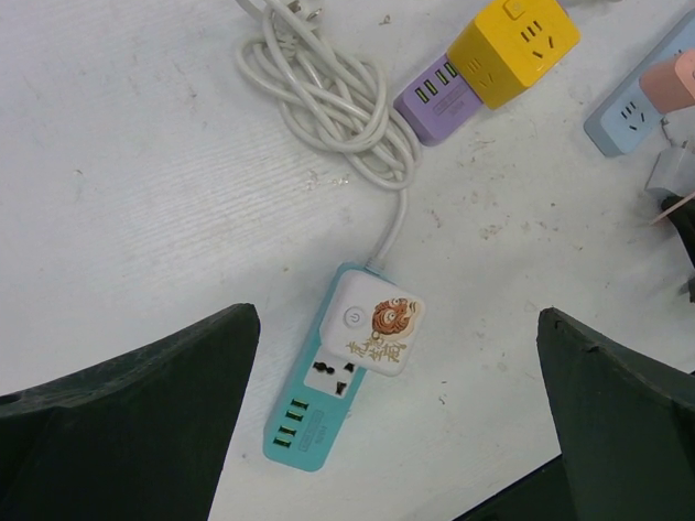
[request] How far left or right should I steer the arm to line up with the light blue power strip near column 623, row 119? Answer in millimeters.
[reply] right 187 mm
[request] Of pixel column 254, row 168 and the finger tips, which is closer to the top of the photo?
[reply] pixel column 254, row 168
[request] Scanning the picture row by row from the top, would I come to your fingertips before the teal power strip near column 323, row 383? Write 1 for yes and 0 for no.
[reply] 1
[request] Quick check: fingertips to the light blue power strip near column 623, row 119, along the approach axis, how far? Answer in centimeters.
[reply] approx. 28.0 cm
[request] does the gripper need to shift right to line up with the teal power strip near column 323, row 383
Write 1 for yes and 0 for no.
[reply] 0
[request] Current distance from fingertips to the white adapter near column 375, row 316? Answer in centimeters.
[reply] approx. 15.7 cm
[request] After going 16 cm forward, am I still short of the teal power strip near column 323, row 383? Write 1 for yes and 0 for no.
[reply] 0
